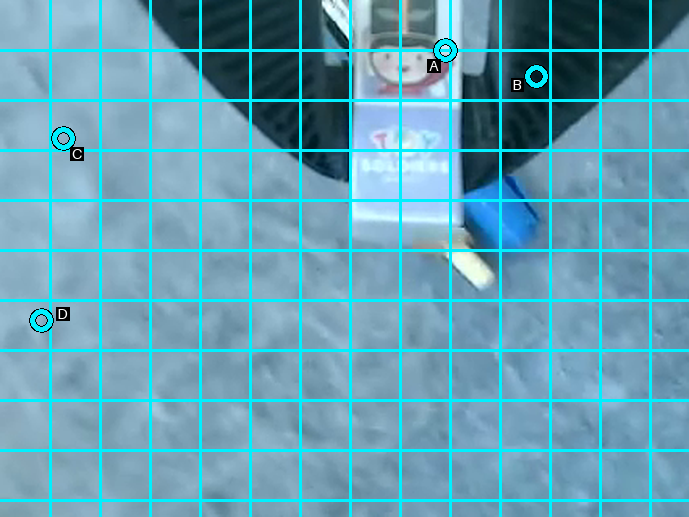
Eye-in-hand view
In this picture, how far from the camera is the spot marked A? 11.7cm
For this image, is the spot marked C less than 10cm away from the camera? no
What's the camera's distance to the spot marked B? 10.0cm
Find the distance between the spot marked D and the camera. 17.8cm
